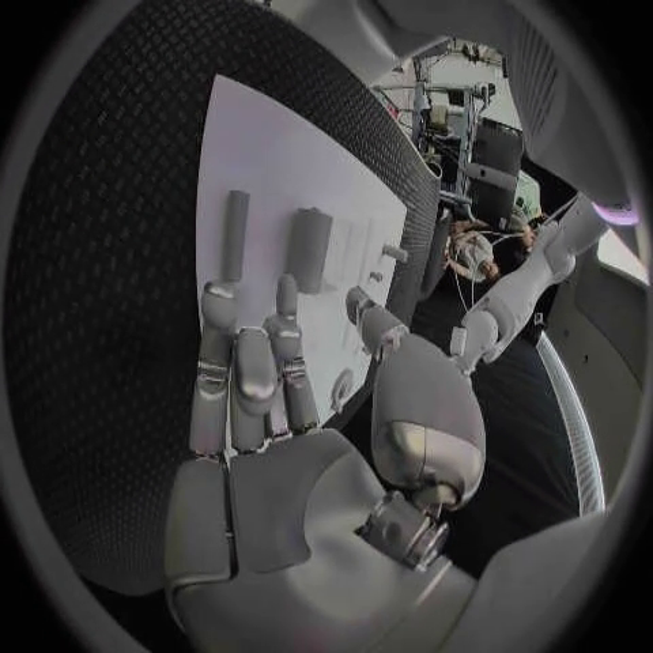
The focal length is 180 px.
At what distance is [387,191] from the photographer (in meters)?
0.26

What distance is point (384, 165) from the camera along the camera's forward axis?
0.769ft

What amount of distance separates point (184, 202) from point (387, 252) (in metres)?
0.28

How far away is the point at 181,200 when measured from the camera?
87mm

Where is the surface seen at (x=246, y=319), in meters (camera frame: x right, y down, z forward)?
(-0.066, -0.004, 0.153)

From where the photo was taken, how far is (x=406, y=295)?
1.818ft

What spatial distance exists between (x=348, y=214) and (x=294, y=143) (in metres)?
0.10

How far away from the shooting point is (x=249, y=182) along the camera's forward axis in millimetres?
114

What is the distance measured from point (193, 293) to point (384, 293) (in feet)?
1.16

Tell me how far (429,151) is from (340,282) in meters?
1.54

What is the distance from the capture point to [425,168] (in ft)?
1.21

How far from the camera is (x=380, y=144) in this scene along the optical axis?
8.21 inches

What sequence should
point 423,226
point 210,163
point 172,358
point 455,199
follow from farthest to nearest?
point 455,199 → point 423,226 → point 172,358 → point 210,163

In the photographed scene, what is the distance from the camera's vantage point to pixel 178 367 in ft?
0.39

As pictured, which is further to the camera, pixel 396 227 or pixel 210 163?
pixel 396 227

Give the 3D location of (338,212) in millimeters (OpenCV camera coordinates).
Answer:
(19, -102, 193)

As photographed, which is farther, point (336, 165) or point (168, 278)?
point (336, 165)

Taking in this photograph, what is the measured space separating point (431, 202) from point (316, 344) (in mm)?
569

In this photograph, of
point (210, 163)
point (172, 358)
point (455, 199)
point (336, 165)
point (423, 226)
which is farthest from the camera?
point (455, 199)

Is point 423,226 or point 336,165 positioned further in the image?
point 423,226

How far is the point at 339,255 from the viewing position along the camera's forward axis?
0.717 ft

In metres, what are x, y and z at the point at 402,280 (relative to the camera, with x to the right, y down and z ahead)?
(0.222, -0.097, 0.467)

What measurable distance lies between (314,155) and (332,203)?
0.05m
